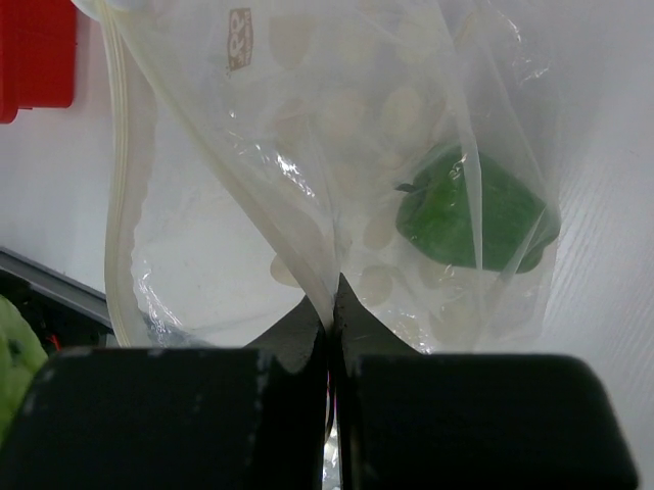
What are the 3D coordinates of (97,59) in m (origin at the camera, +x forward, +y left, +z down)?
(0.367, 0.219, -0.167)

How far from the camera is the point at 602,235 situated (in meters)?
0.282

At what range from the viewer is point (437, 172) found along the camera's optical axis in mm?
294

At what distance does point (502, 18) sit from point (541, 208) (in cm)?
13.5

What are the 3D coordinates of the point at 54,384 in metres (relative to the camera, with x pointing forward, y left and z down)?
(0.033, 0.023, 0.012)

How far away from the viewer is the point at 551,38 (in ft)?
0.883

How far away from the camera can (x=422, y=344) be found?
32.4cm

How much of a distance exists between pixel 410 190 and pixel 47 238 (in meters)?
0.403

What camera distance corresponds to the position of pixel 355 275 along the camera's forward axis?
12.43 inches

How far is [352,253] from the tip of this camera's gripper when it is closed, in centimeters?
17.0

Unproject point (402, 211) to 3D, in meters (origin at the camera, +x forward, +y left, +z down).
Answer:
(0.312, -0.054, -0.022)

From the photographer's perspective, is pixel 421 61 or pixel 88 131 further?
pixel 88 131

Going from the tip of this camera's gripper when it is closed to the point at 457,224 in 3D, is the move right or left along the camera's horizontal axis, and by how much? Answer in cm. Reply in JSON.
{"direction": "right", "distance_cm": 9.2}

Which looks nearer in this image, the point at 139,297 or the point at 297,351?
the point at 297,351

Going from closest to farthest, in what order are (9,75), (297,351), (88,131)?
(297,351) → (9,75) → (88,131)

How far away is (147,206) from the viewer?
391 mm

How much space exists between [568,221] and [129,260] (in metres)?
0.396

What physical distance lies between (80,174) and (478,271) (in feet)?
1.290

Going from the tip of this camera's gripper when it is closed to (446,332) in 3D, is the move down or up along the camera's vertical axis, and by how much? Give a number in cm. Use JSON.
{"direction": "down", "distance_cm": 5.7}

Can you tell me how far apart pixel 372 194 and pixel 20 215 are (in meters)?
0.405

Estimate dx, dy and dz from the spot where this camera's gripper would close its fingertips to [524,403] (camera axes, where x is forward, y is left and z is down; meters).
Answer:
(-0.118, -0.016, -0.004)

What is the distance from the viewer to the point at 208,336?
0.402 m

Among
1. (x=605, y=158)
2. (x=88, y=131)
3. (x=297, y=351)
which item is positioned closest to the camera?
(x=297, y=351)

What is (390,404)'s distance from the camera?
3.1 centimetres

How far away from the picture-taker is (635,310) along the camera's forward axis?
28.5 cm

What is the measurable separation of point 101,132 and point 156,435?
43.0 centimetres

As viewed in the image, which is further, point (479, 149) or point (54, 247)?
point (54, 247)
